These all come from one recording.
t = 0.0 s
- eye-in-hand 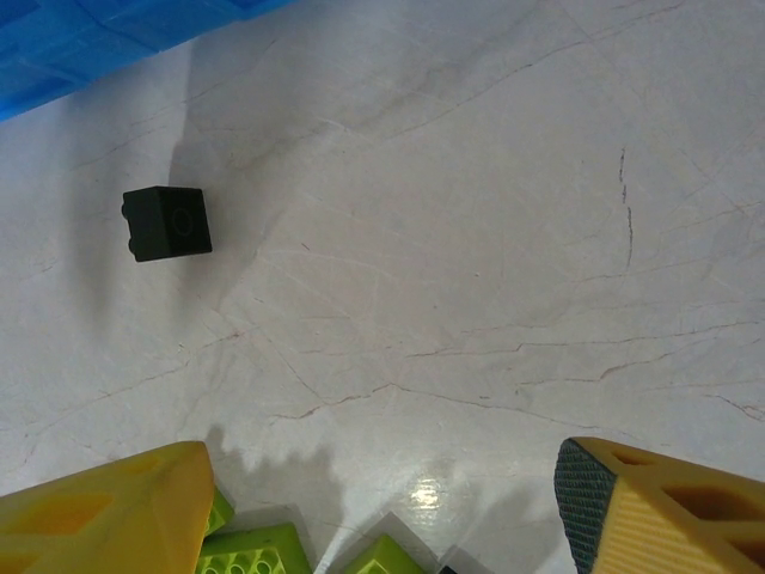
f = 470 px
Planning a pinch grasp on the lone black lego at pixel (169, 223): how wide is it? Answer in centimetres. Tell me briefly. Maybe 4 cm.
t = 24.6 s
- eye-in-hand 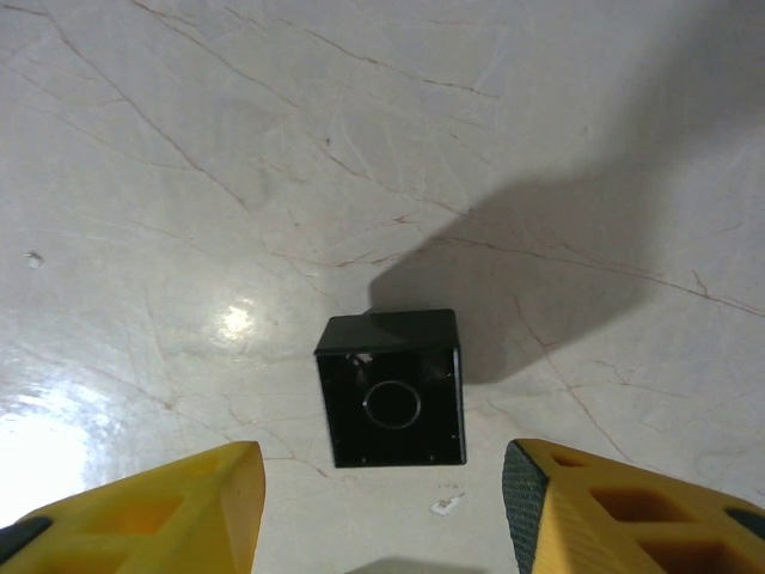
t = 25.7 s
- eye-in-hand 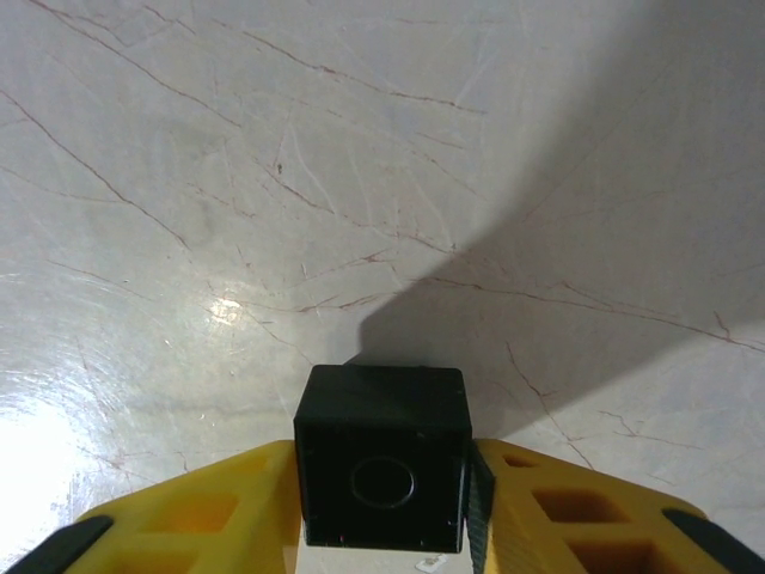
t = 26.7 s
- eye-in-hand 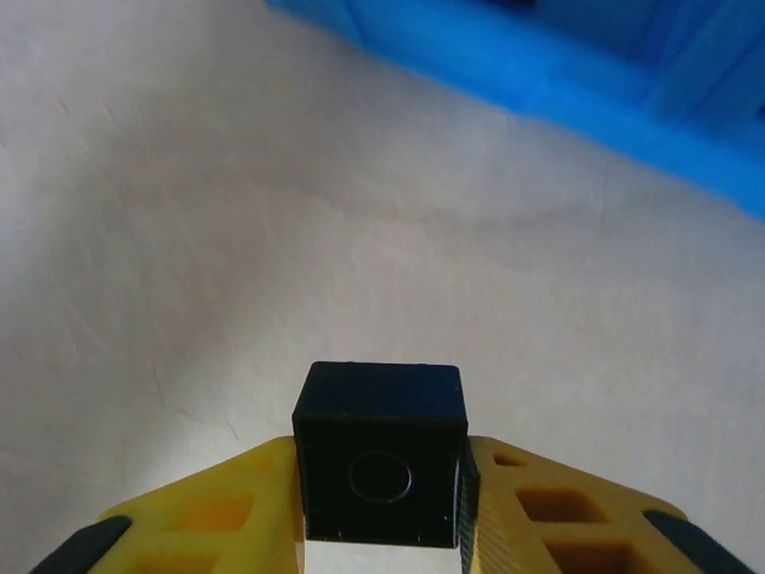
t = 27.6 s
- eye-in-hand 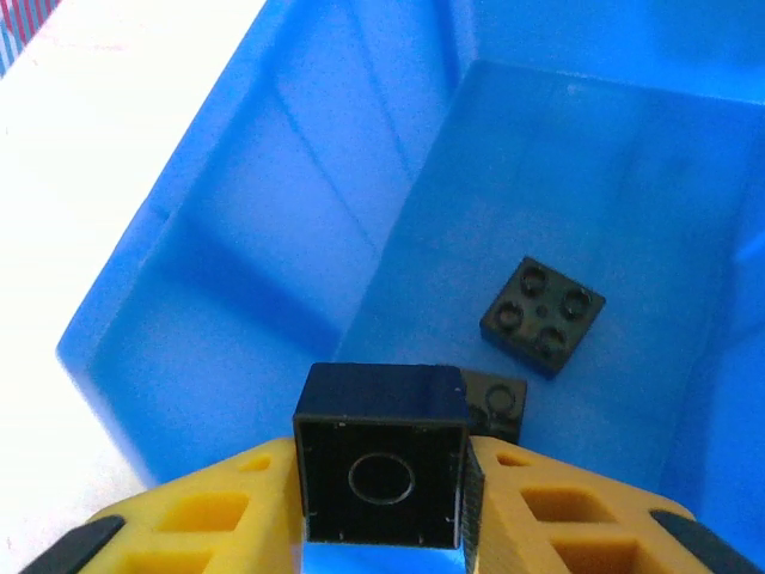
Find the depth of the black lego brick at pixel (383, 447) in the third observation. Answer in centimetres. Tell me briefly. 8 cm.
